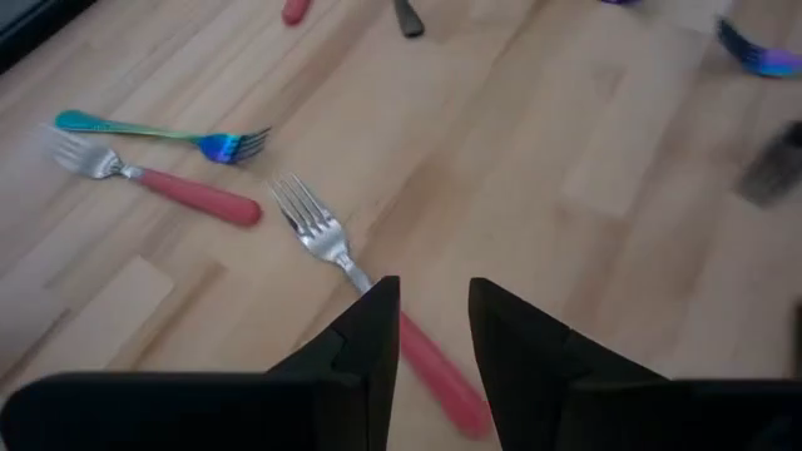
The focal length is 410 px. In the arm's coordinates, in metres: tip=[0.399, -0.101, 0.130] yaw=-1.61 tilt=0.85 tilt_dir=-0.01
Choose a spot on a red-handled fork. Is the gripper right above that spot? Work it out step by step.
Red-handled fork: at (84, 157)
Where the gripper would land: (429, 376)
Error right in the image ≈ -0.268 m
Error up in the image ≈ 0.166 m
Image right, in the arm's axes = (cos(yaw), sin(yaw)) = (cos(-1.61), sin(-1.61)) = (-0.039, -0.999)
Image up, in the arm's axes = (-sin(yaw), cos(yaw)) = (0.999, -0.039)
Move = error right · image right + error up · image up = -0.268 · (-0.039, -0.999) + 0.166 · (0.999, -0.039) = (0.176, 0.261) m
New position = tip + move = (0.399, -0.101) + (0.176, 0.261) = (0.575, 0.160) m
Distance to move = √(0.176² + 0.261²) = 0.315 m
Lined up (within 0.02 m)? 0.315 ≥ 0.02, so no
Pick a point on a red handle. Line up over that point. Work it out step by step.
Red handle: at (464, 405)
Where the gripper would land: (429, 376)
Error right in the image ≈ 0.019 m
Error up in the image ≈ -0.014 m
Image right, in the arm's axes = (cos(yaw), sin(yaw)) = (cos(-1.61), sin(-1.61)) = (-0.039, -0.999)
Image up, in the arm's axes = (-sin(yaw), cos(yaw)) = (0.999, -0.039)
Move = error right · image right + error up · image up = 0.019 · (-0.039, -0.999) + (-0.014) · (0.999, -0.039) = (-0.015, -0.018) m
New position = tip + move = (0.399, -0.101) + (-0.015, -0.018) = (0.384, -0.119) m
Distance to move = √((-0.015)² + (-0.018)²) = 0.023 m
Already lined up (within 0.02 m)? 0.023 ≥ 0.02, so no
